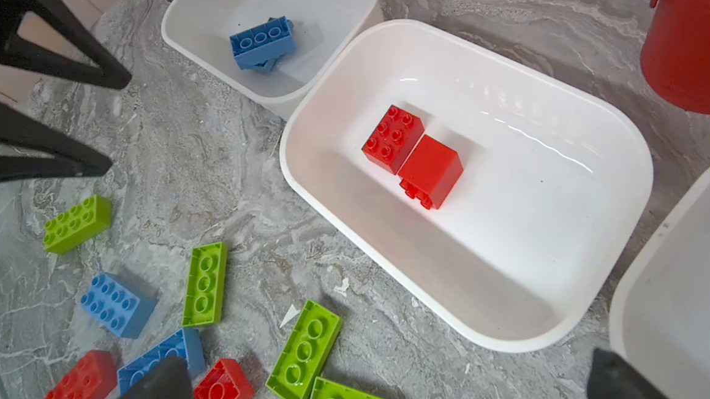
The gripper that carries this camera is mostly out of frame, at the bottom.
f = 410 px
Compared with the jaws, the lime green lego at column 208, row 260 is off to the left.
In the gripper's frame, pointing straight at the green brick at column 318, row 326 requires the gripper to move down.
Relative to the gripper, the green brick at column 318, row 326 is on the left.
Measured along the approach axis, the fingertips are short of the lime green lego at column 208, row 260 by 227 mm.
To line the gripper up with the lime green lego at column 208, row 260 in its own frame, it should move 170 mm to the left and 167 mm down.
